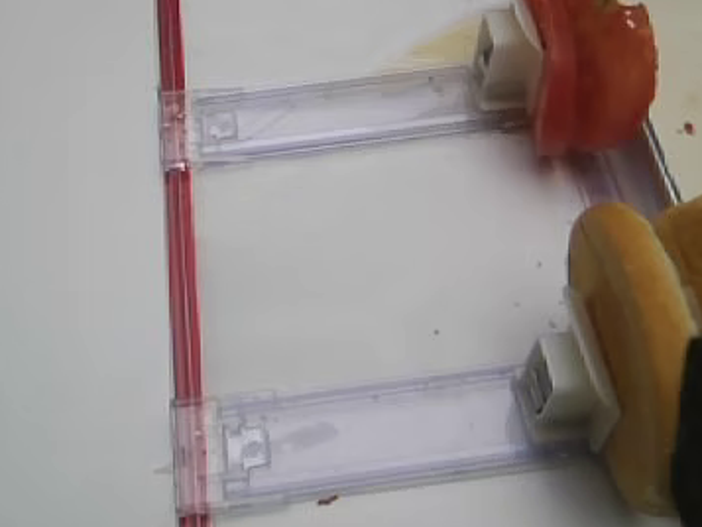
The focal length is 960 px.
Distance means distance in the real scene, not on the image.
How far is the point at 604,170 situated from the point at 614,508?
133 millimetres

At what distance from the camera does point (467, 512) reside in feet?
1.08

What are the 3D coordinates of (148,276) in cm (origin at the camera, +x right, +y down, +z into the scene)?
(-7.8, 0.5, 37.0)

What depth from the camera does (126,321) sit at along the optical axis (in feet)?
1.19

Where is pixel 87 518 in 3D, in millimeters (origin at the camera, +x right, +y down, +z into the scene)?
(-88, 85, 328)

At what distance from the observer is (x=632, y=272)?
26.2 cm

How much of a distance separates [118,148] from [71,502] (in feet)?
0.48

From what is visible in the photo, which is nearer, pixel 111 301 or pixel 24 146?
pixel 111 301

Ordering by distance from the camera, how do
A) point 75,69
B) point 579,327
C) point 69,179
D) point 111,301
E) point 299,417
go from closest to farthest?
point 579,327, point 299,417, point 111,301, point 69,179, point 75,69

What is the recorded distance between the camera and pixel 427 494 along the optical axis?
33.1cm

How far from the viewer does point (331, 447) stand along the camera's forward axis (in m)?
0.34

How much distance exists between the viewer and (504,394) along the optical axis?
0.35m

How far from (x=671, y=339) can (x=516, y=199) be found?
5.61 inches

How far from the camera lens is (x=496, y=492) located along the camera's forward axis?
331 mm

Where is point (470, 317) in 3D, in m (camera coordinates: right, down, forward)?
(0.044, 0.020, 0.361)

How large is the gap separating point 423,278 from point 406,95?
0.09 metres

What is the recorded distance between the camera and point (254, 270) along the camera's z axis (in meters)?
0.37

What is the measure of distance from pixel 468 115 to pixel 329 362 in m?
0.12

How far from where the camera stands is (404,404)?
1.132ft

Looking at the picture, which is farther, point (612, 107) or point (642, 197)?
point (642, 197)

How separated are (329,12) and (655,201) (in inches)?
6.51

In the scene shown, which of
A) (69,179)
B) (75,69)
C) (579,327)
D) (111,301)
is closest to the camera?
(579,327)

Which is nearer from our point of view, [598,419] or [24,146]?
[598,419]
